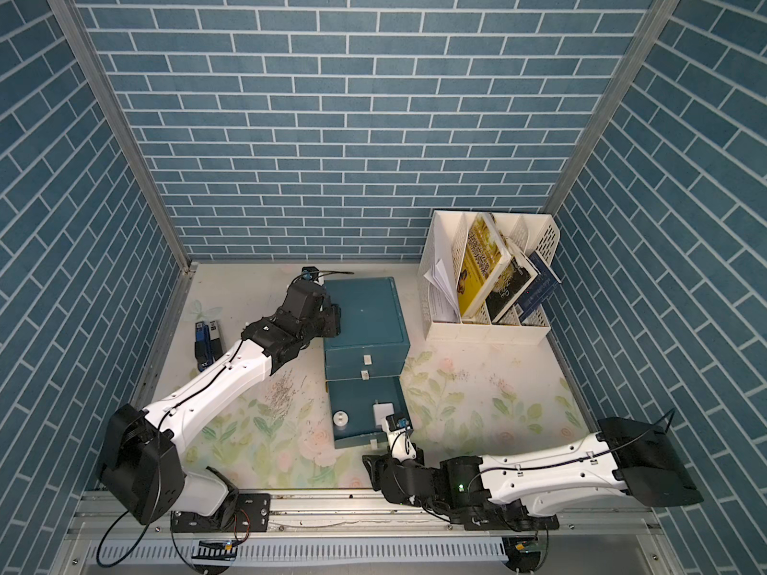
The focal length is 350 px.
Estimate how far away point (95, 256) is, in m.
0.812
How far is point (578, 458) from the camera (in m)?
0.475
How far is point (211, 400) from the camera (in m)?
0.471
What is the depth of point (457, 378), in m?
0.961
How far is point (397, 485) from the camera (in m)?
0.550
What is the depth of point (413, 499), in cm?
54.9
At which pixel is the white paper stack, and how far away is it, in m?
(436, 273), 0.854 m
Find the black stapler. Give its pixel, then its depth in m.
(214, 325), 1.027 m
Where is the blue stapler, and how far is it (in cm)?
(203, 333), 102.0 cm
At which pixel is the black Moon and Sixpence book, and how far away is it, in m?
(512, 282), 0.975 m
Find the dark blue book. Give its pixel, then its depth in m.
(546, 280), 0.975 m
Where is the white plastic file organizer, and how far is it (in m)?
(484, 277), 0.945 m
